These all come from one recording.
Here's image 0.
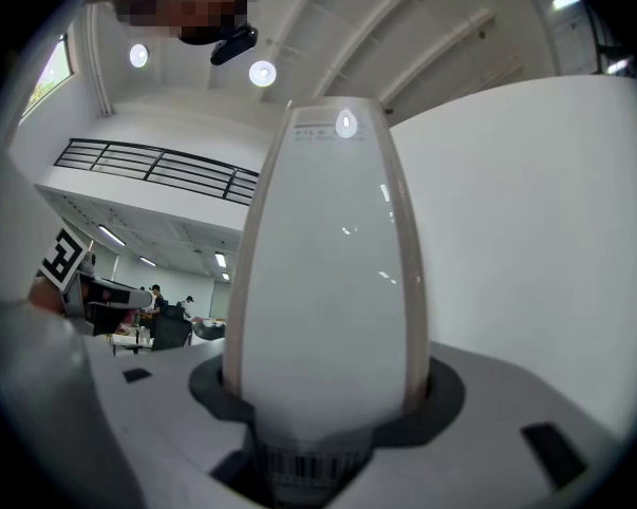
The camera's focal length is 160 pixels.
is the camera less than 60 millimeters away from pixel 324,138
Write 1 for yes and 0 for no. 0
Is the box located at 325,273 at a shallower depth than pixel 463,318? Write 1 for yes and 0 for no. 1
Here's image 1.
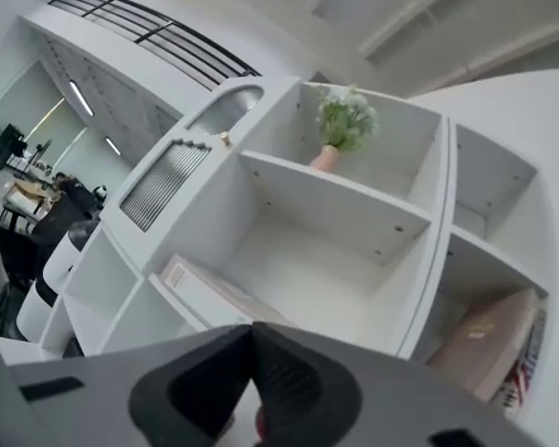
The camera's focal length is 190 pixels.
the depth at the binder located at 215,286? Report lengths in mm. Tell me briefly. Estimated at 281 millimeters.
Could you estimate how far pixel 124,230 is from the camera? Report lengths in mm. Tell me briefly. Looks like 344 millimeters.
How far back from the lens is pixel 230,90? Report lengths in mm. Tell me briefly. About 539 millimeters.
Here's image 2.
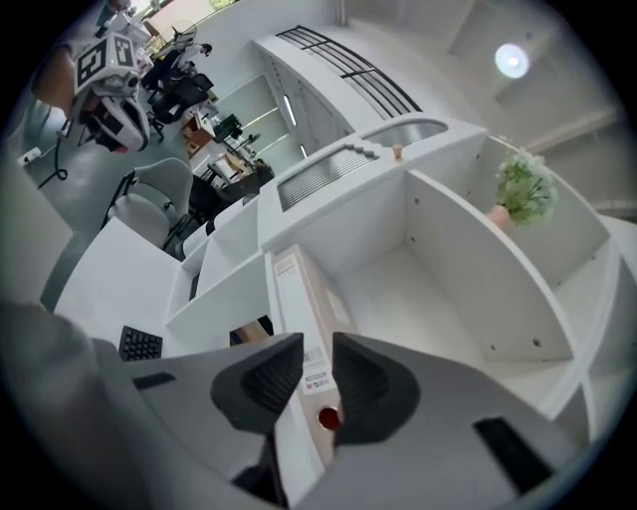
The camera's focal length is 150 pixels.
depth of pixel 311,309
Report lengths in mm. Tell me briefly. The depth is 179 millimeters.
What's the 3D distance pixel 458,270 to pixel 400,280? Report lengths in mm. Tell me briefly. It comes to 154 millimeters.
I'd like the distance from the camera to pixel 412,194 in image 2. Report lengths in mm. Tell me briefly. It's about 261 millimeters away.
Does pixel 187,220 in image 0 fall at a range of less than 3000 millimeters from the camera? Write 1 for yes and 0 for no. 1
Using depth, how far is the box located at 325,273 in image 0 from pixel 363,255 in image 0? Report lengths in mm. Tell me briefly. About 18 millimeters, straight-line.
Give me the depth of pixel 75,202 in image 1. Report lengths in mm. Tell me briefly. Close to 1106 millimeters.
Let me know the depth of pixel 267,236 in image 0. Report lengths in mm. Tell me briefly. 74 millimeters or so.
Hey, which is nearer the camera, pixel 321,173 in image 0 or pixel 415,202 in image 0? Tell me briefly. Going with pixel 321,173 in image 0.
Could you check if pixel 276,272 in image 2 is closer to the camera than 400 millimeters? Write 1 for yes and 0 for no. 1
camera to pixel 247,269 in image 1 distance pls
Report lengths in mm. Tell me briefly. Approximately 515 millimeters.
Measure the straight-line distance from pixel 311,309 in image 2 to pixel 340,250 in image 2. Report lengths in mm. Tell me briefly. I get 191 millimeters.
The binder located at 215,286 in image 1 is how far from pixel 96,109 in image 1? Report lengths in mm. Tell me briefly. Looks like 5182 millimeters.
